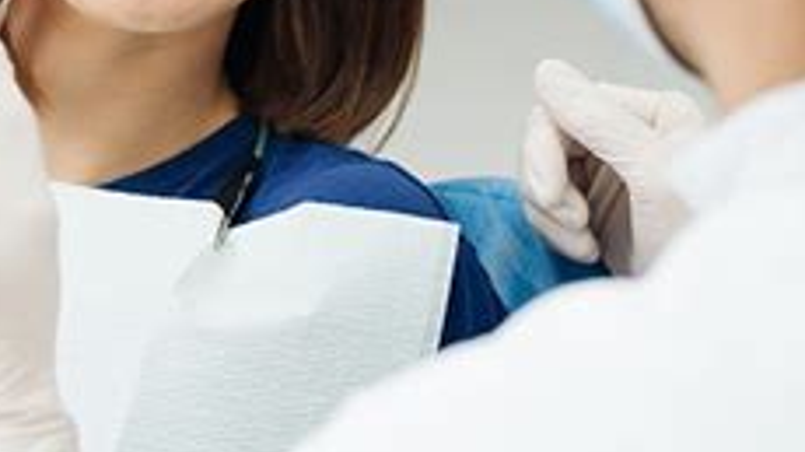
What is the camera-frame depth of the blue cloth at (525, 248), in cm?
121.0
